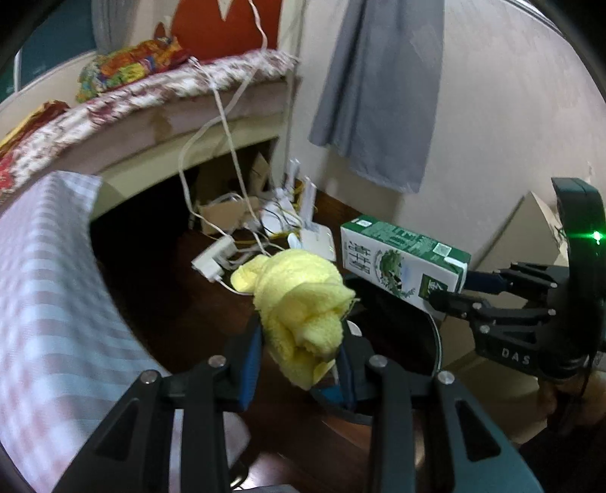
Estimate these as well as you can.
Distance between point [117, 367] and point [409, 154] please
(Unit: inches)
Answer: 21.2 in
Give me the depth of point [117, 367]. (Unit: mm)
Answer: 121 mm
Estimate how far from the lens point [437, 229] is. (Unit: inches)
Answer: 24.0 in
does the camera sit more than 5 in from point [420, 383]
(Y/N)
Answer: N
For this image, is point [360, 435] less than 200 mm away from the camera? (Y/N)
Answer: N
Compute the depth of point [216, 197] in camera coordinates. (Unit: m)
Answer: 0.806 m
